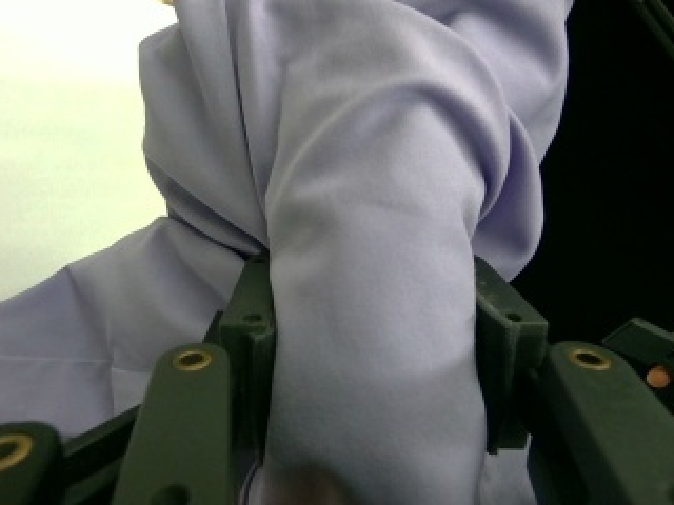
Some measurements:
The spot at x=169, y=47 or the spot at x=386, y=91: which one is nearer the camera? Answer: The spot at x=386, y=91.
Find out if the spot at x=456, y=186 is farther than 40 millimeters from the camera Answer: Yep.
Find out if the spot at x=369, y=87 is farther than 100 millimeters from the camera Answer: Nope.
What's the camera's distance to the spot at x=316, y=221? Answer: 79 millimeters.
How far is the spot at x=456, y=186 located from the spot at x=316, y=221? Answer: 25 millimeters.
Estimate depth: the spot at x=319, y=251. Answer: 77 millimeters.
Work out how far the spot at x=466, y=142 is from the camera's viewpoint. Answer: 84 millimeters.
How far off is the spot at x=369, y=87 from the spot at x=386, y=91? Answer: 3 millimeters.
